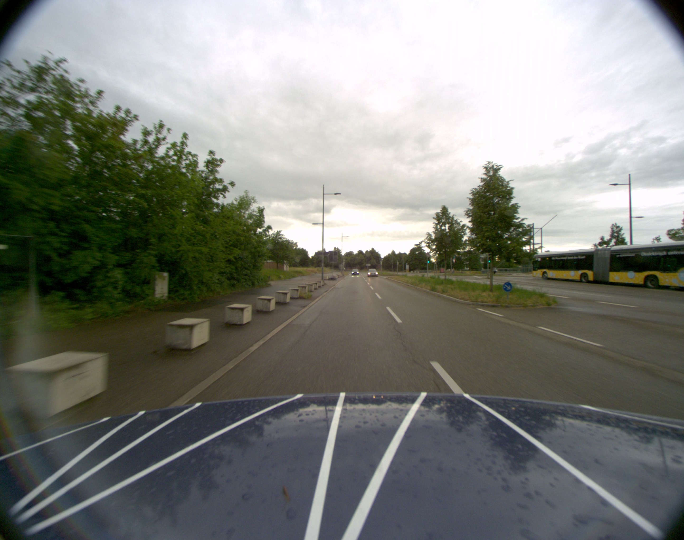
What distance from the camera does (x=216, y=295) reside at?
12112mm

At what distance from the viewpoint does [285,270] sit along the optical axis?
131 feet

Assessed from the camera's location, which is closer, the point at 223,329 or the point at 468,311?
the point at 223,329

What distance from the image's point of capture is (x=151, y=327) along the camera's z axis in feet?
21.3

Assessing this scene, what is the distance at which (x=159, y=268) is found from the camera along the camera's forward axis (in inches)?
384

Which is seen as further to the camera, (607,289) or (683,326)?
(607,289)

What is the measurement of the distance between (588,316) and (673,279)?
1607cm

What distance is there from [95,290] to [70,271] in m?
1.15

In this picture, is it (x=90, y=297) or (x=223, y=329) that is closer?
(x=223, y=329)

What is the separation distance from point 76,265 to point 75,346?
6.50 feet

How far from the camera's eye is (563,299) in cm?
1265

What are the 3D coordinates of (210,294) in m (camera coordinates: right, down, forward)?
(-6.70, 1.08, 12.15)

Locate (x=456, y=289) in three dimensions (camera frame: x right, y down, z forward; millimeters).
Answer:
(7242, 1083, 15366)

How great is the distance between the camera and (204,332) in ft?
15.5

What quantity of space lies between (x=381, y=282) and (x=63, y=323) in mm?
25630

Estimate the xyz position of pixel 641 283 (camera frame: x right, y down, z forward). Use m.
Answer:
(22.73, 0.81, 18.31)

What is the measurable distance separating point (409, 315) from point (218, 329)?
6.13 metres

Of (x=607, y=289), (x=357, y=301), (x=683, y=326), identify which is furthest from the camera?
(x=607, y=289)

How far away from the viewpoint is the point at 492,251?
477 inches

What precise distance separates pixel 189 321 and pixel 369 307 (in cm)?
686

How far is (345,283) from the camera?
26652 mm

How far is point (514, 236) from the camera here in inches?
490

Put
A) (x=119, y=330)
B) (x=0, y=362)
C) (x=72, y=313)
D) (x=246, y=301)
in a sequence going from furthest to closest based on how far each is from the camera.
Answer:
(x=246, y=301)
(x=119, y=330)
(x=72, y=313)
(x=0, y=362)
